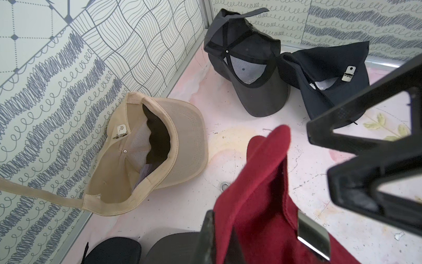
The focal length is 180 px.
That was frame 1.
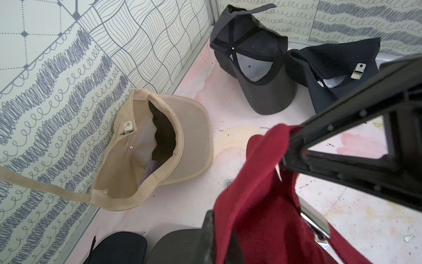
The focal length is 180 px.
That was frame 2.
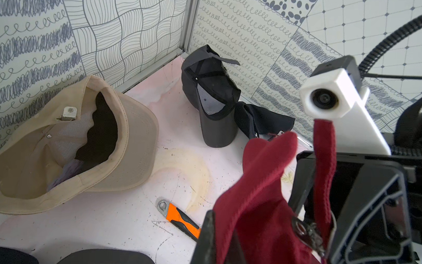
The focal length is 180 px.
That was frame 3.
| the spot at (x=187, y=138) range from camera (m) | 0.491 |
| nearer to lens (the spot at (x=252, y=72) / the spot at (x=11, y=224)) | spot at (x=11, y=224) |
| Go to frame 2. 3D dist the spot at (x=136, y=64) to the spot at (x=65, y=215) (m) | 0.356 |
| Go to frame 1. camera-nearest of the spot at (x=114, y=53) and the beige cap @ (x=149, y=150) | spot at (x=114, y=53) |
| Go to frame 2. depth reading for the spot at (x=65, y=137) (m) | 0.355 |
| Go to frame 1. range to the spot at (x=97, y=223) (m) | 0.420 |
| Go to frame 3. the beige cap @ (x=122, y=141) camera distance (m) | 0.383 |
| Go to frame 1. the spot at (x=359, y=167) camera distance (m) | 0.061 |
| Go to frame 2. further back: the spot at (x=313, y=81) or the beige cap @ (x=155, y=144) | beige cap @ (x=155, y=144) |
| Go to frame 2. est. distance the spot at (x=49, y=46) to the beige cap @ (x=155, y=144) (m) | 0.266 |
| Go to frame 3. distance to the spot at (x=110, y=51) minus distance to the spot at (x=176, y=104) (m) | -0.115 |
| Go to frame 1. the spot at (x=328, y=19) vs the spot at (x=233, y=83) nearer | spot at (x=233, y=83) |
